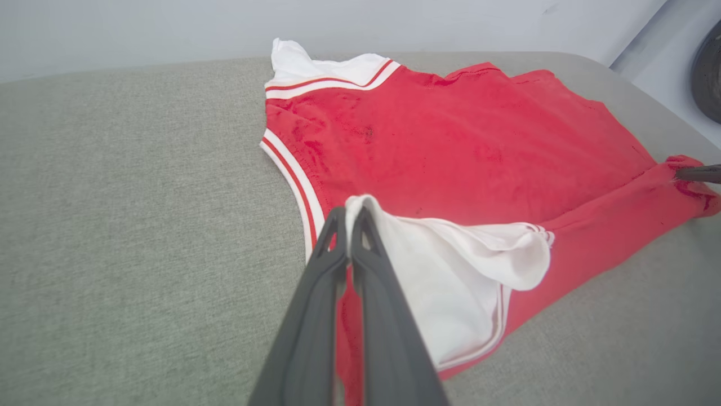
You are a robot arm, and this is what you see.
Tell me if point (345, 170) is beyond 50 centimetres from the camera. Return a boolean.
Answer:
false
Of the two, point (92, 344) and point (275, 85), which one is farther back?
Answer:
point (275, 85)
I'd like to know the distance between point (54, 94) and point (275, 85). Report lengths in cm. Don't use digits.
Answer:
twenty-two centimetres
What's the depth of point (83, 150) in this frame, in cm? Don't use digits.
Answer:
twenty-one centimetres
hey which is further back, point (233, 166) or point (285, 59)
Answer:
point (285, 59)
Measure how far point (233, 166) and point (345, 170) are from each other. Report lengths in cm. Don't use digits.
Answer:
nine centimetres
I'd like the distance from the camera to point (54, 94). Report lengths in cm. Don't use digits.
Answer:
twenty-six centimetres
